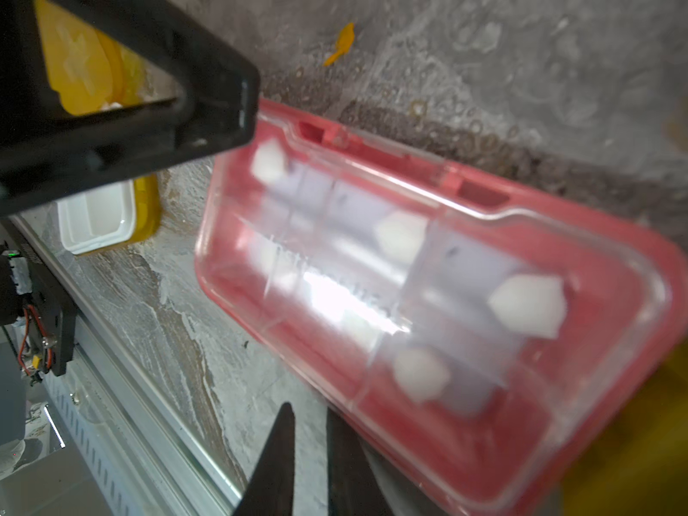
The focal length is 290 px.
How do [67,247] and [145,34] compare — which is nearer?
[145,34]

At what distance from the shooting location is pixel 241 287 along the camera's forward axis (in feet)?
0.37

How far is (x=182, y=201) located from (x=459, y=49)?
0.13 m

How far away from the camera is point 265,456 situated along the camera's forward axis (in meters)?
0.07

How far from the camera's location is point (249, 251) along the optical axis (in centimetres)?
11.0

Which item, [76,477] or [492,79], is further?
[76,477]

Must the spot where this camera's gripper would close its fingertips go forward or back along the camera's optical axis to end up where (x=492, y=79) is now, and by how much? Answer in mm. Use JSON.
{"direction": "back", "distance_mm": 19}

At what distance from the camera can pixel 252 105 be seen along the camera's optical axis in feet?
0.20

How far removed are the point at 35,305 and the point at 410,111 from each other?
0.33 m

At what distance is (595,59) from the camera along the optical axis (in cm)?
6.8

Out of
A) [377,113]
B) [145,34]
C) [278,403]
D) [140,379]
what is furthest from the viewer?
[140,379]

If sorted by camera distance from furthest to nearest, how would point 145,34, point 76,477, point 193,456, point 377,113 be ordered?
point 76,477, point 193,456, point 377,113, point 145,34

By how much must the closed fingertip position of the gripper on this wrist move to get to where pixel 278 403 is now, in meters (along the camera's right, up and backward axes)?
(-0.019, -0.008, -0.025)

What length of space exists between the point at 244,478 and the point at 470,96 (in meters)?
0.17

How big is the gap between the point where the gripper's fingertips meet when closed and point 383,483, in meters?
0.03

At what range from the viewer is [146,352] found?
0.545ft

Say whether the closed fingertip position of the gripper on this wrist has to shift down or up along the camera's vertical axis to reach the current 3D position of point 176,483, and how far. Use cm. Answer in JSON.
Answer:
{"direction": "down", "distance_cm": 7.5}

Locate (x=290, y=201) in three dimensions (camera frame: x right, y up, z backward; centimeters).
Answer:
(-1.9, 1.8, -9.9)

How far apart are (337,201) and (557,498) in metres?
0.09

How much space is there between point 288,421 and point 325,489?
0.05m

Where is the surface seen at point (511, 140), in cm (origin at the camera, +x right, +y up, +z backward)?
(4.1, 2.7, -7.6)

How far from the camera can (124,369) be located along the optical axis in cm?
18.1

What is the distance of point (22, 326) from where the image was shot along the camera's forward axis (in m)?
0.27

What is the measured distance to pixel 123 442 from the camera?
19.0 cm

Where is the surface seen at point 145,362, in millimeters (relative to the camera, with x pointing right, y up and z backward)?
(-124, -61, -168)

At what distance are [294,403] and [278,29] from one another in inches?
5.27

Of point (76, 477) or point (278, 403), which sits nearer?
point (278, 403)
